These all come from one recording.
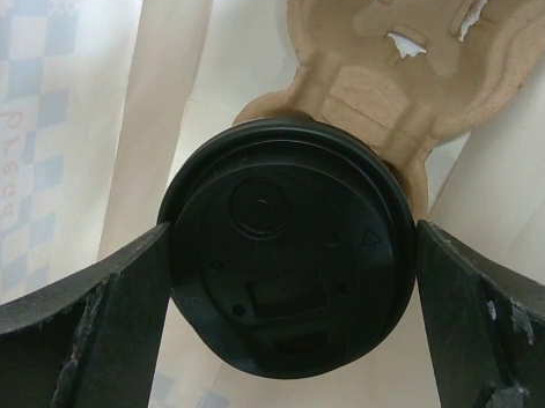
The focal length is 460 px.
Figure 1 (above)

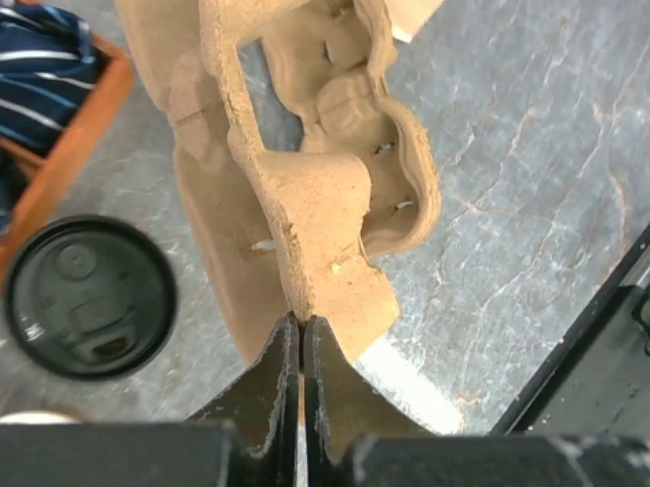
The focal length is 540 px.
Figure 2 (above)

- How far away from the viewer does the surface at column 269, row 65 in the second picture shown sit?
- It's roughly 41.4 cm from the lens.
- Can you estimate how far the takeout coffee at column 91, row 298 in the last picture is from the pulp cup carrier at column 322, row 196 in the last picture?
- Around 16.7 cm.
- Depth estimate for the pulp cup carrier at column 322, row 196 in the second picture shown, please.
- 15.6 cm or so.
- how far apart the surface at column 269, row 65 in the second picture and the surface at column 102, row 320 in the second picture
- Somewhere around 23.7 cm.
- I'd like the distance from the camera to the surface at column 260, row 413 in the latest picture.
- About 8.2 cm.
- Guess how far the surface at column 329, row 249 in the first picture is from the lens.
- Approximately 13.9 cm.
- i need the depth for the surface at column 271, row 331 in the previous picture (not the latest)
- I'd say 15.1 cm.
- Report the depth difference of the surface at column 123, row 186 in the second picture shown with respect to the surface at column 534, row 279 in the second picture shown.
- My estimate is -9.0 cm.
